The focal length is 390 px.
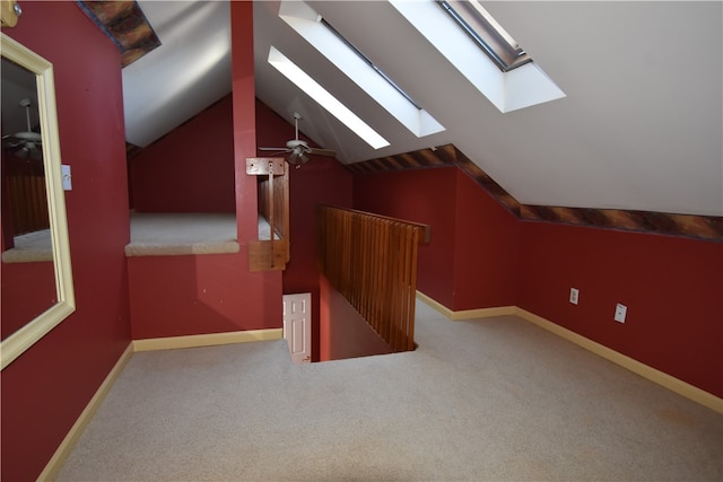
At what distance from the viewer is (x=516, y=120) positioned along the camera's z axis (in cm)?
247

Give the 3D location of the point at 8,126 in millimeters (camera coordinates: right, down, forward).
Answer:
(-1243, -402, 1376)

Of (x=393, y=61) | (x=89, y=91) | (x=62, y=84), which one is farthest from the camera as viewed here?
(x=393, y=61)

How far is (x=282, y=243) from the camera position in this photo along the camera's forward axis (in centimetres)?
298

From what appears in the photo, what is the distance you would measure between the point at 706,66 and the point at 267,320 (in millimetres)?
2891

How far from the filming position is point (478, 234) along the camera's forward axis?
146 inches

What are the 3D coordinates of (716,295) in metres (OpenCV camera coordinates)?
(2.01, 0.31, 2.21)

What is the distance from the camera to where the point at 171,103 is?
4.60m

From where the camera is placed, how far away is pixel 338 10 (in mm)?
2627

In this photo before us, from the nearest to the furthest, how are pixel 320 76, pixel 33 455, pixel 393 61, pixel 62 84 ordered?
pixel 33 455, pixel 62 84, pixel 393 61, pixel 320 76

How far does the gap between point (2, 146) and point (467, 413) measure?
91.4 inches

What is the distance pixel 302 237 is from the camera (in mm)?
6555

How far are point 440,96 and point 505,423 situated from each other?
213 cm

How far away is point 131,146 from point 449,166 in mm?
3964

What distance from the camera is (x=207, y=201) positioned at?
20.6ft

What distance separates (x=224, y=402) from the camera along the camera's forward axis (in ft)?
7.16

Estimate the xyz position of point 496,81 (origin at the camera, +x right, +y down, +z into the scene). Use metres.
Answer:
(0.85, -1.00, 2.45)

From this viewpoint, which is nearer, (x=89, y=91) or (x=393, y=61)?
(x=89, y=91)

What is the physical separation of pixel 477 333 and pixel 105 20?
3424 mm

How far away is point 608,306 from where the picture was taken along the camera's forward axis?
9.45 feet

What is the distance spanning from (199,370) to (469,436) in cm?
171

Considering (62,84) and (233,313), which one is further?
(233,313)

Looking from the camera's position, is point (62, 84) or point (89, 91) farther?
point (89, 91)
